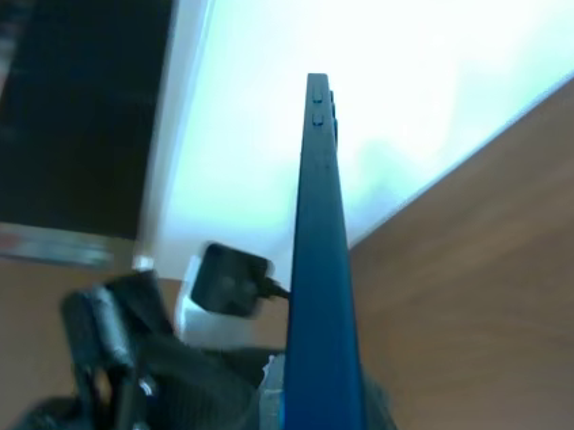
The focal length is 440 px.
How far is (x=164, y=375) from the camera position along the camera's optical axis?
0.22 meters

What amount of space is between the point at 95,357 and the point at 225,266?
116mm

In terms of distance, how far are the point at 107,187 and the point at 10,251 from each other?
28.0 cm

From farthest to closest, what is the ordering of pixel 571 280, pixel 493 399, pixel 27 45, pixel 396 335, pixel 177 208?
1. pixel 27 45
2. pixel 177 208
3. pixel 396 335
4. pixel 493 399
5. pixel 571 280

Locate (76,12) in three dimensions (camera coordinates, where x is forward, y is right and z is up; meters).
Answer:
(1.365, -0.622, 0.603)

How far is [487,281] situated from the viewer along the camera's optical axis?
0.50 meters

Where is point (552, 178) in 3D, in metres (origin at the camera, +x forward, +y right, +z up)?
(0.437, 0.279, 0.039)

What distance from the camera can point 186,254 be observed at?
3.163ft

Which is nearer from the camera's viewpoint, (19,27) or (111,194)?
(111,194)

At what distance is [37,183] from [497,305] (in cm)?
115.7

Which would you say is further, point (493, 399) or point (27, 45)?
point (27, 45)

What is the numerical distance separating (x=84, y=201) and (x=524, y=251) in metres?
1.09

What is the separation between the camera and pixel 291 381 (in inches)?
2.77

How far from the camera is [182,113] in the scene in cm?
54.4

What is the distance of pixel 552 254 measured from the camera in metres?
0.42

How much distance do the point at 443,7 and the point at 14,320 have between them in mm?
992

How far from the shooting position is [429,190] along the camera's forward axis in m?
0.65

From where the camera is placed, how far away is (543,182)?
448 mm

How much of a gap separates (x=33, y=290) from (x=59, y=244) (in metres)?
0.20

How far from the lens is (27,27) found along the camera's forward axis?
1.33 metres

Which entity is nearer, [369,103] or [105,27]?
[369,103]

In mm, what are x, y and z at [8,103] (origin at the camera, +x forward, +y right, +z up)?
(1250, -745, 300)

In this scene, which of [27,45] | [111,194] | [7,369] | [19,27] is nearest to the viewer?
[7,369]
